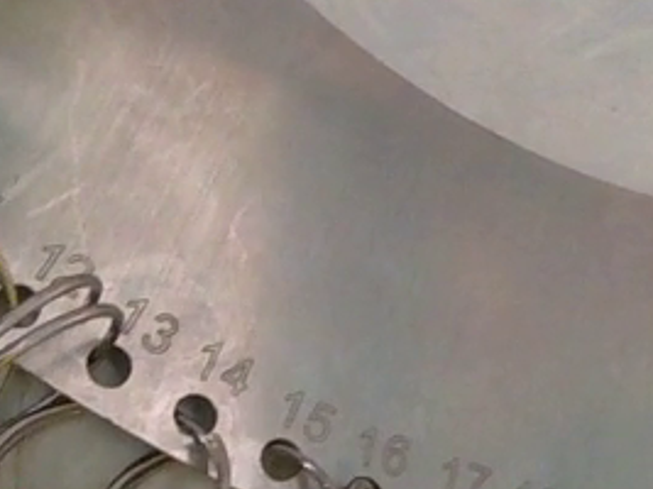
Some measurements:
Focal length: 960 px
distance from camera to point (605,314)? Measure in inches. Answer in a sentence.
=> The depth at point (605,314) is 4.5 inches.
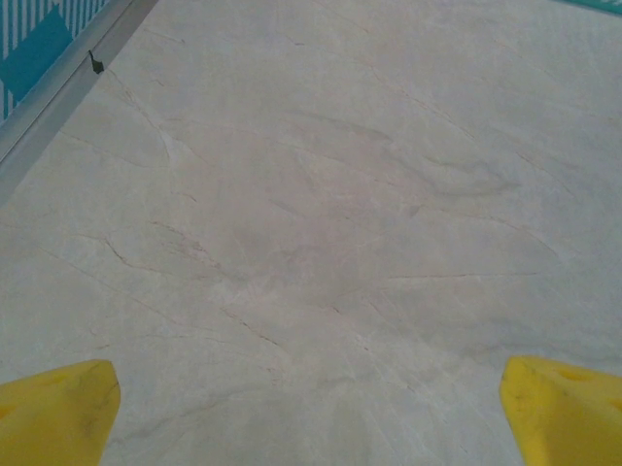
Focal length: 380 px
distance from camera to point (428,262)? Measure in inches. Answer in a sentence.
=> The depth at point (428,262) is 9.7 inches.
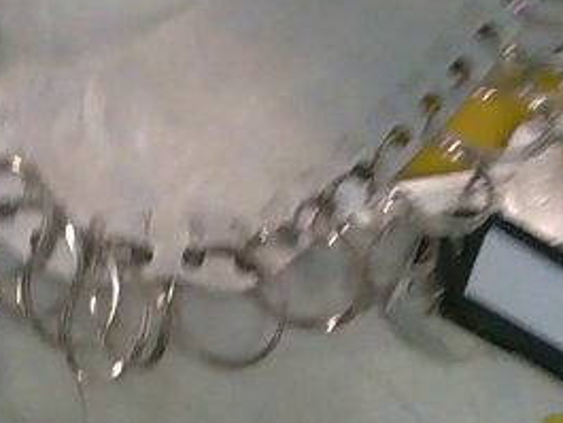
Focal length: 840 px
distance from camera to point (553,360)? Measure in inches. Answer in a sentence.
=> The depth at point (553,360) is 6.7 inches.
